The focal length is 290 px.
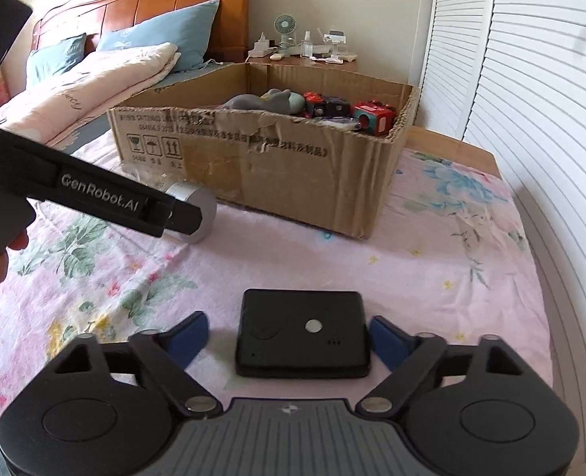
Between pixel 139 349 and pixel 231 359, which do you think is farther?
pixel 231 359

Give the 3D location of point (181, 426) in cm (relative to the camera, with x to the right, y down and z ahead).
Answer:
(-2.2, 3.7, 4.7)

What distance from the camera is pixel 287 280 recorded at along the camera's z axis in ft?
0.544

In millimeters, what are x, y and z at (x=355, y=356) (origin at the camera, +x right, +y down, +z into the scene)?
(28, 53, 125)

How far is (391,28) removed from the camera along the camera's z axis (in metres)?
1.017

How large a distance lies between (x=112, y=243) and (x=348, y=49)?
1.323 metres

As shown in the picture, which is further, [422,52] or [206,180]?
[422,52]

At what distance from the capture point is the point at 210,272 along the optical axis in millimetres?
169

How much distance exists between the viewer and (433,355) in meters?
0.074

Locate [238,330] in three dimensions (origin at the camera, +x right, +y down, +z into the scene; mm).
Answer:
(-26, 44, 136)

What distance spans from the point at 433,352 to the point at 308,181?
122mm

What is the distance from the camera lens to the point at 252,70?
1.185 feet

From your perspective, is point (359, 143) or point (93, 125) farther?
point (93, 125)

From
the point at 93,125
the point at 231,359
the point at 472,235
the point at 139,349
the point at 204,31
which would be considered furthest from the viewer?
the point at 204,31

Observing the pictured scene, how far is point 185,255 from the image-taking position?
178 mm

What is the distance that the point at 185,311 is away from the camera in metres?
0.149

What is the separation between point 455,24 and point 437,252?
91.6 cm

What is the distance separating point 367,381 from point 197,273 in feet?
0.364

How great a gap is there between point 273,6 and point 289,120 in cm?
131.3

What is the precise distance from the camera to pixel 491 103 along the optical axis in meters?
0.455

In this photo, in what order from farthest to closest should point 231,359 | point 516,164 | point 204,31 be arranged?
point 204,31 → point 516,164 → point 231,359

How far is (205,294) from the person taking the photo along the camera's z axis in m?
0.157

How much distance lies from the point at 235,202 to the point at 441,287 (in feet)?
0.493
